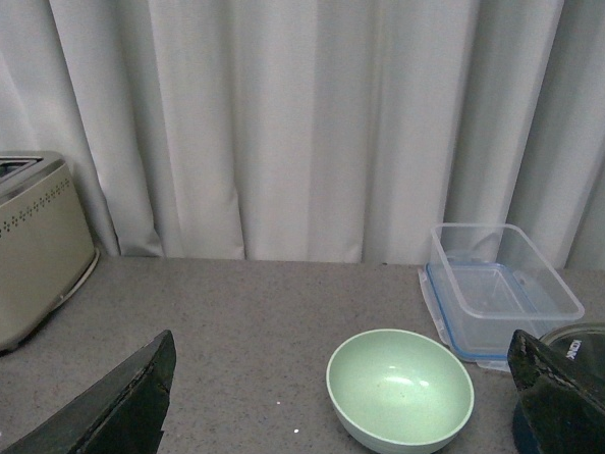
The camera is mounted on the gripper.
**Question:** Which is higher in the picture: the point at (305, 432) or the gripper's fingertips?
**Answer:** The gripper's fingertips.

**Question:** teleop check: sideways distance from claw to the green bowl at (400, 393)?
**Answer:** Right: 9.6 centimetres.

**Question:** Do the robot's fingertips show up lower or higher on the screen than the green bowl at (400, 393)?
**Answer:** Higher.

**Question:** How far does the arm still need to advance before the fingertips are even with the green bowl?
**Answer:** 21.8 centimetres.

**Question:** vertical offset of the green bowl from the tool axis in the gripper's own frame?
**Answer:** Down: 27.5 centimetres.

